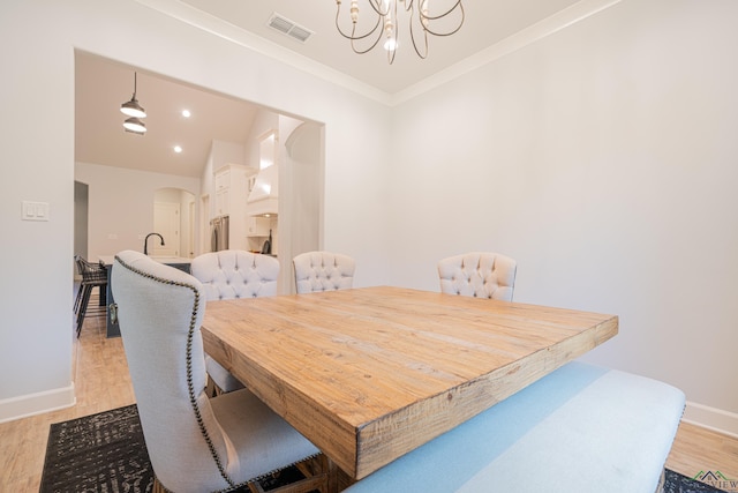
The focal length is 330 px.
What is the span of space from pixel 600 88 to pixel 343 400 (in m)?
2.72

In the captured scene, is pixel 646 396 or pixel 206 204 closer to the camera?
pixel 646 396

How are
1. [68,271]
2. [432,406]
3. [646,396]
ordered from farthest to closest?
[68,271] > [646,396] > [432,406]

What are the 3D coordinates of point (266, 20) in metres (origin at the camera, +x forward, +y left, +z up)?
(2.54, 0.80, 1.77)

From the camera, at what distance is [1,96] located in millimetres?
1805

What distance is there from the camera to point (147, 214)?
8.02 m

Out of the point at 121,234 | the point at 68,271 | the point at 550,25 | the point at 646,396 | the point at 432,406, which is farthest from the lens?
the point at 121,234

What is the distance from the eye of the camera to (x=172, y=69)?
7.67 feet

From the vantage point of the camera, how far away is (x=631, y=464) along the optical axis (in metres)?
0.73

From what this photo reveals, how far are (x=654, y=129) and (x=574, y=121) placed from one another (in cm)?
48

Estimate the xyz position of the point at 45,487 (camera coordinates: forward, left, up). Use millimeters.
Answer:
(1315, 1309, -975)

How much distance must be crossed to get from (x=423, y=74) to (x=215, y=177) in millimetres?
5387

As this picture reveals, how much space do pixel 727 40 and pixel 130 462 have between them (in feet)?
12.3

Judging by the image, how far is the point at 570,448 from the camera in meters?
0.78

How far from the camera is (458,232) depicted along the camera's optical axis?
10.2ft

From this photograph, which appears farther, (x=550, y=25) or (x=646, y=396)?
(x=550, y=25)

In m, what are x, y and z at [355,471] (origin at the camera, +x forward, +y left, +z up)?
(0.47, 0.02, -0.32)

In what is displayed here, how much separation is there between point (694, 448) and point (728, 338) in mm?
620

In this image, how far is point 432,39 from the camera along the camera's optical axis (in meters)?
2.79

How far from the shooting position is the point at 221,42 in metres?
2.58

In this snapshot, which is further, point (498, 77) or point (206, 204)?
point (206, 204)

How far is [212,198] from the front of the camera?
7312 mm

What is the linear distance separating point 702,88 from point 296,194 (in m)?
3.82
